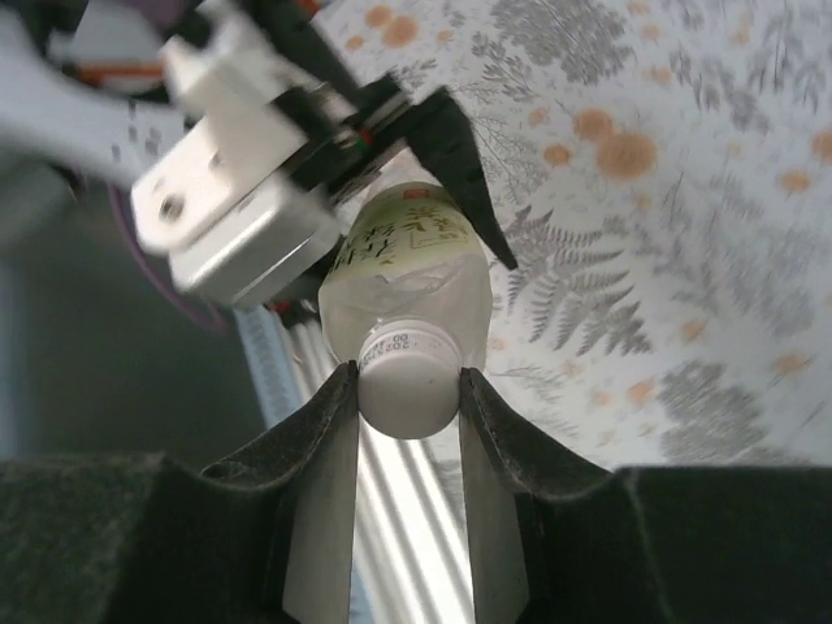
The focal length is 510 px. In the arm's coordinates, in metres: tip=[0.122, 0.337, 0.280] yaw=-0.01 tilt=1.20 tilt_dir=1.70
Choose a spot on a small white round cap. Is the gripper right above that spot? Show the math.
Small white round cap: at (407, 403)
Going straight down, the gripper lands at: (412, 375)
Gap right in the image ≈ 0.000 m
Gap up in the image ≈ -0.009 m
Image right, in the arm's axes = (cos(yaw), sin(yaw)) = (cos(-0.01), sin(-0.01)) = (1.000, -0.010)
Image up, in the arm's axes = (-sin(yaw), cos(yaw)) = (0.010, 1.000)
Move = gap right × image right + gap up × image up = 0.000 × (1.000, -0.010) + (-0.009) × (0.010, 1.000) = (0.000, -0.009) m
Target = tip + move = (0.122, 0.337) + (0.000, -0.009) = (0.122, 0.328) m
Distance to move = √(0.000² + (-0.009)²) = 0.009 m
Lined up (within 0.02 m)? 0.009 < 0.02, so yes
